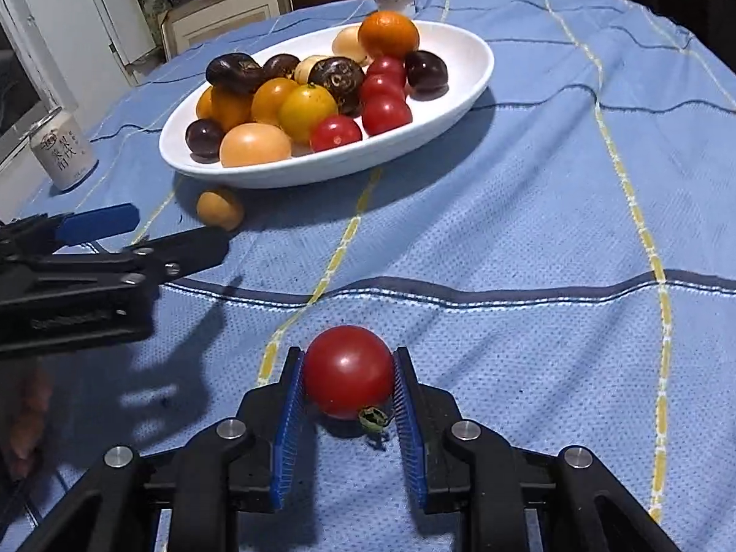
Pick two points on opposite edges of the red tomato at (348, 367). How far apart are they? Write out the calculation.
Actual span ≈ 2.9 cm
Opposite edges: (348, 325), (348, 417)
Apparent span = 417 − 325 = 92 px
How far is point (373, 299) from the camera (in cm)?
15.1
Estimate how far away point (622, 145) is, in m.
0.18
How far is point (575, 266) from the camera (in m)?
0.14
